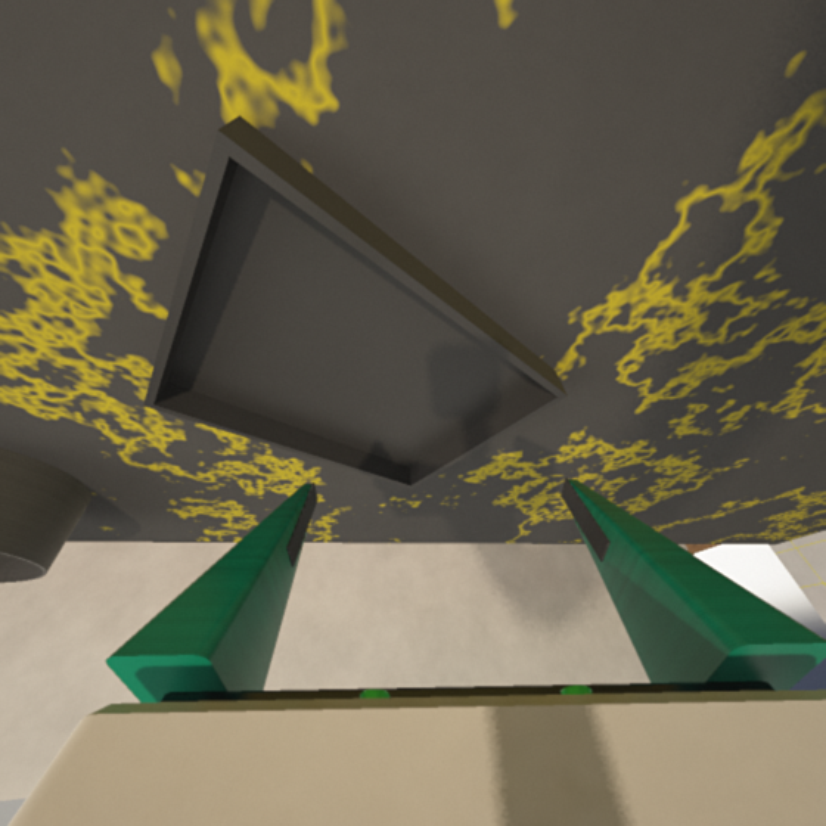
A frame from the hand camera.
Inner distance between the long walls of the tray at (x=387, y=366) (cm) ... 13.8
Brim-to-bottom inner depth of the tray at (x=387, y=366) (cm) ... 1.8
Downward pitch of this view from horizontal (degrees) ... 39
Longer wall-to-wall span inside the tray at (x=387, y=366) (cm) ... 18.1
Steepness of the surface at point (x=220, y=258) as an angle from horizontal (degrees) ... 0
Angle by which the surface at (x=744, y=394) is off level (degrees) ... 0
